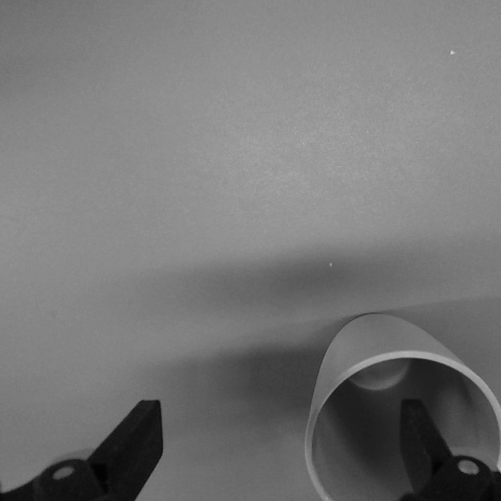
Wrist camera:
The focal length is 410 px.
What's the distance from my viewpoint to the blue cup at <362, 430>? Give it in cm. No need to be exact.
23 centimeters.
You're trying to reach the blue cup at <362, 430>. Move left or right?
Right.
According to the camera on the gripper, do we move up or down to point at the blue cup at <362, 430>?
Down.
